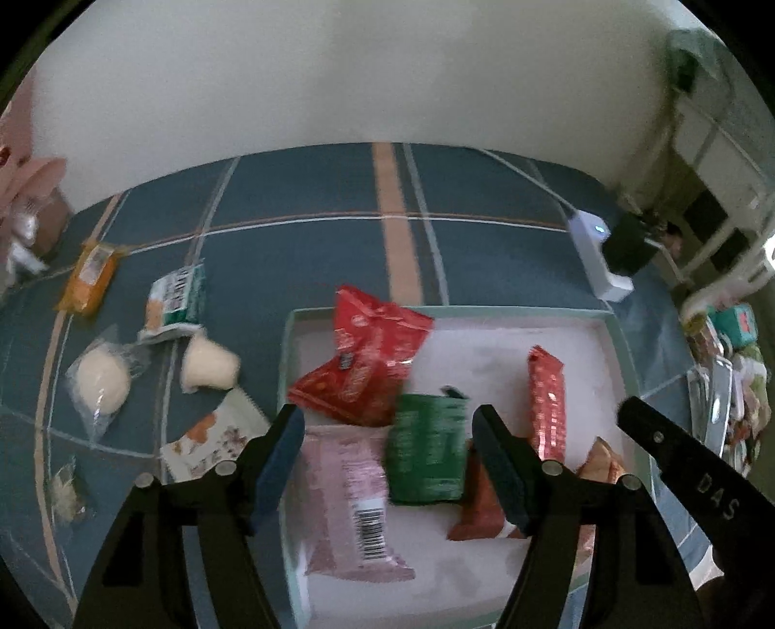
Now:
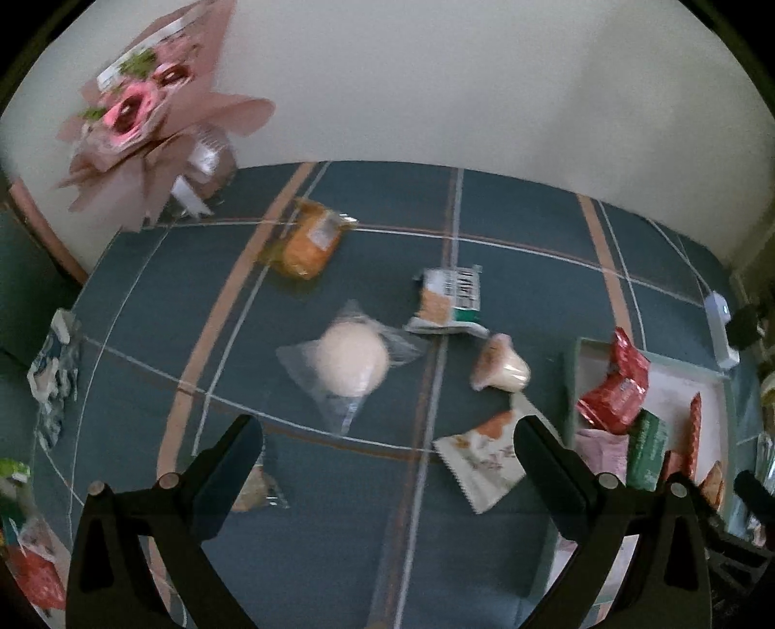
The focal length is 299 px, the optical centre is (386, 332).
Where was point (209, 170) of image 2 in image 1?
[30, 234]
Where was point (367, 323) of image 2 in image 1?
[100, 346]
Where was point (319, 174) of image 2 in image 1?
[121, 204]
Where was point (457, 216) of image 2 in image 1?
[214, 210]
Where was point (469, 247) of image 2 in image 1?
[215, 240]
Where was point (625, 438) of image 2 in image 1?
[381, 432]
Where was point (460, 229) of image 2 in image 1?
[212, 222]
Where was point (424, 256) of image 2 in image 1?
[172, 263]
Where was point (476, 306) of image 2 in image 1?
[184, 304]
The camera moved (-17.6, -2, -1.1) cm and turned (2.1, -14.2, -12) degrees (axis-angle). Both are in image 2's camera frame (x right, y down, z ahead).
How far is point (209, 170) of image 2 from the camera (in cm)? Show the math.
Match in image 1: (30, 234)
Lens distortion: too large to triangulate
Depth: about 27.4 cm
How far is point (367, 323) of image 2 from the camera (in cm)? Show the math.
Match in image 1: (100, 346)
Lens distortion: too large to triangulate
Depth: about 22.7 cm
